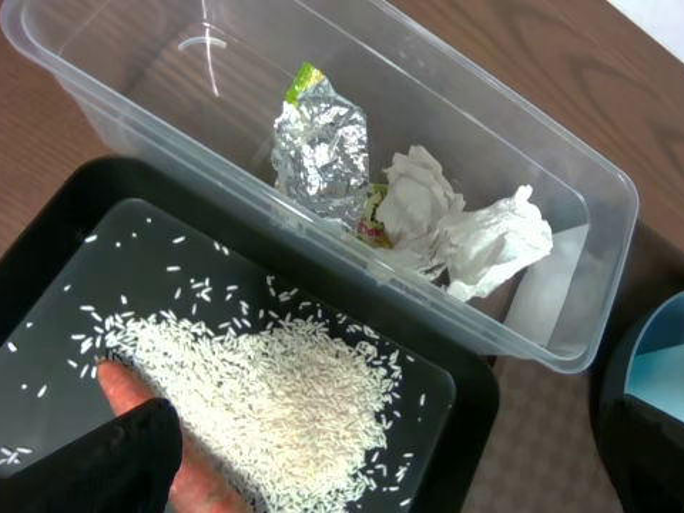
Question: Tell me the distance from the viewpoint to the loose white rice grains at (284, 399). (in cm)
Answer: ~27.9 cm.

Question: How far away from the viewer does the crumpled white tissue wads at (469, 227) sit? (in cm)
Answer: ~27.8 cm.

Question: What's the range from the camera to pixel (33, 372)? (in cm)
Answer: ~25.7 cm.

